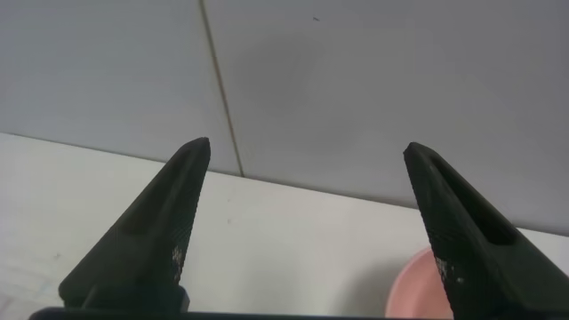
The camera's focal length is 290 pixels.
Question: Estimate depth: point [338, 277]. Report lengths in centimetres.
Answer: I'd estimate 27.0 cm.

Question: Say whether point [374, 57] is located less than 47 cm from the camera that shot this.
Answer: yep

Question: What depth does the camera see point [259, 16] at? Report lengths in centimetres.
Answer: Maybe 19.0 cm.

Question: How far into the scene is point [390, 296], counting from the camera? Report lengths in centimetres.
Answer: Roughly 19.5 cm from the viewpoint.

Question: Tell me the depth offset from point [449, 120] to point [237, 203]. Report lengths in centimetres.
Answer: by 10.3 cm

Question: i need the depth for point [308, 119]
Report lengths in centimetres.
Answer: I'd estimate 25.3 cm.

